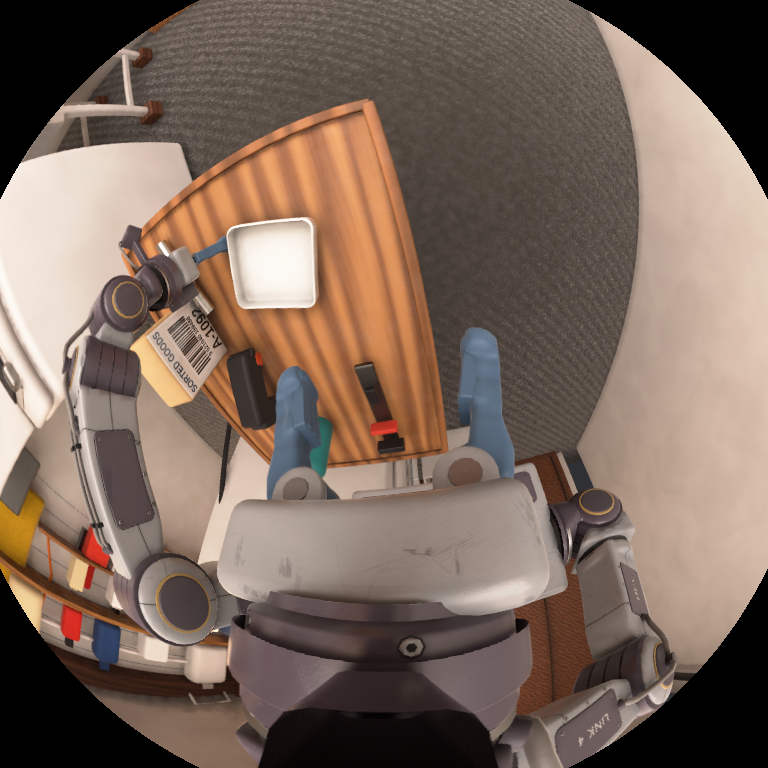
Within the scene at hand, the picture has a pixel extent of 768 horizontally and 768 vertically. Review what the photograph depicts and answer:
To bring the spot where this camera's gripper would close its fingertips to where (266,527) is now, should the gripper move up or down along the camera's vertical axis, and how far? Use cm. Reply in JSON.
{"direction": "down", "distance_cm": 4.2}

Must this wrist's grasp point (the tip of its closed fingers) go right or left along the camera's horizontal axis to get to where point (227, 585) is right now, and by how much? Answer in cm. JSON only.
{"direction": "left", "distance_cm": 3.5}

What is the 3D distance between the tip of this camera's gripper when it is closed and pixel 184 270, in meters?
0.283

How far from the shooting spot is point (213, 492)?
206.1 centimetres

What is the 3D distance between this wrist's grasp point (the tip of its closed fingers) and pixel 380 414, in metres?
0.399

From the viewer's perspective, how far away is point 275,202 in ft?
0.869

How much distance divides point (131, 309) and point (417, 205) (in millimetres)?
1118

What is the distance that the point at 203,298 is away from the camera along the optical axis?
1.107 feet

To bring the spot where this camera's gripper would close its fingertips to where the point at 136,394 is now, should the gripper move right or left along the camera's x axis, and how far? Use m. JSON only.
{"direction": "left", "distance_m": 0.226}

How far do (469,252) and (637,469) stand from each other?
1952 mm

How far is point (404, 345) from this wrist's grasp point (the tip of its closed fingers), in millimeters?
306

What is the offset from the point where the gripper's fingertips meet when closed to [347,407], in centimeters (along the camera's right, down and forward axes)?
(-7.5, 5.8, 39.7)

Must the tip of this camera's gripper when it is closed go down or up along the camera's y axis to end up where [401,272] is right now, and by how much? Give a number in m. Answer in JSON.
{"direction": "up", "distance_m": 0.148}

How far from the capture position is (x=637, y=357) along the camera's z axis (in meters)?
1.136

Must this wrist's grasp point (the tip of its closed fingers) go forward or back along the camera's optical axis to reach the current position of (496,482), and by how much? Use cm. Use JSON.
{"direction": "back", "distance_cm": 7.8}

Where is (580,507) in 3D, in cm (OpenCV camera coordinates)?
(27.6, 17.4, 25.7)

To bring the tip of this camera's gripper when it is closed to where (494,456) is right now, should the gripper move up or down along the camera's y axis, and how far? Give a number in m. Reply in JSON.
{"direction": "down", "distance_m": 0.030}

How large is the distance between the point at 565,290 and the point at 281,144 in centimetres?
149.9

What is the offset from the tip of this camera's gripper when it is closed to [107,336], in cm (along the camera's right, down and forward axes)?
(-24.7, -3.3, 0.7)

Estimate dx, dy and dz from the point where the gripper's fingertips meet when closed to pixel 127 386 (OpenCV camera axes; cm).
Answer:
(-22.6, 1.2, 2.3)
